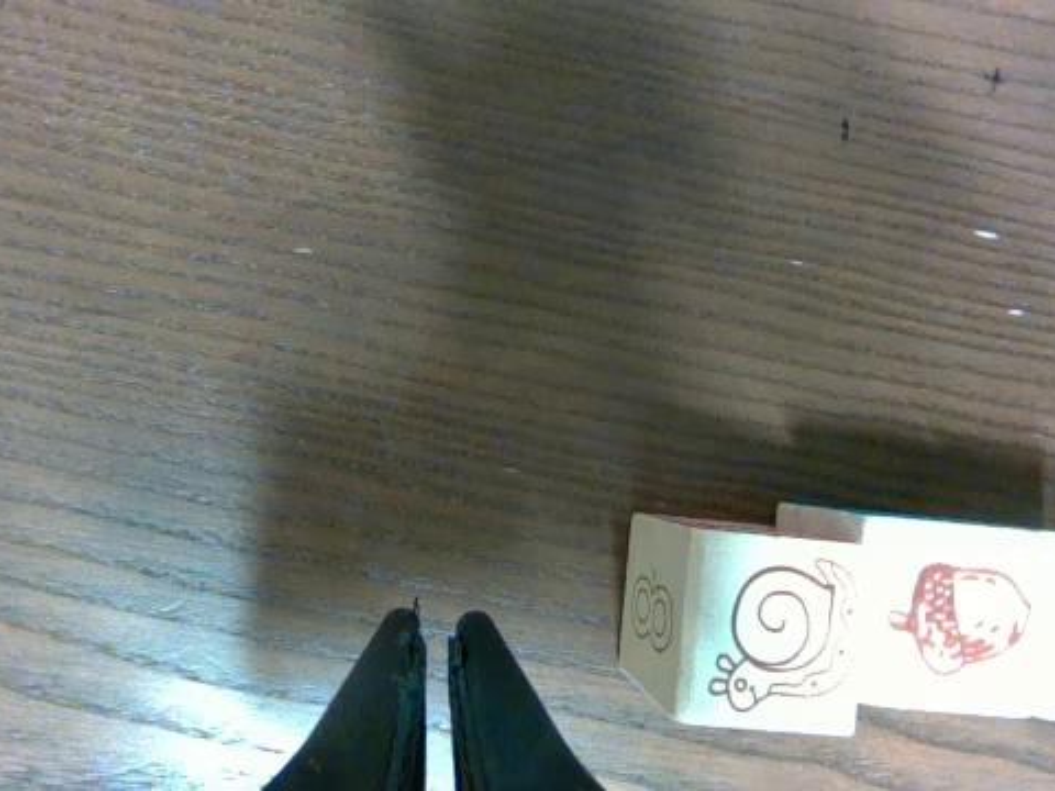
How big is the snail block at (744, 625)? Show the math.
True size ≈ 3.8 cm
Edges: (622, 616), (852, 634)
Apparent size = sqrt((852 - 622)^2 + (634 - 616)^2) = 231 px
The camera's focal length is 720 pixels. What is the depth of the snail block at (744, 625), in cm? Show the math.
Depth = focal length * true size / apparent size = 720 * 3.8 / 231 = 11.8 cm
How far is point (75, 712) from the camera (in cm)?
12.9
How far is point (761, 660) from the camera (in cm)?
11.1
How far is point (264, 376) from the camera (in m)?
0.14
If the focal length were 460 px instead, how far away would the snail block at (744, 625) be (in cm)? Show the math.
Depth = focal length * true size / apparent size = 460 * 3.8 / 231 = 7.6 cm
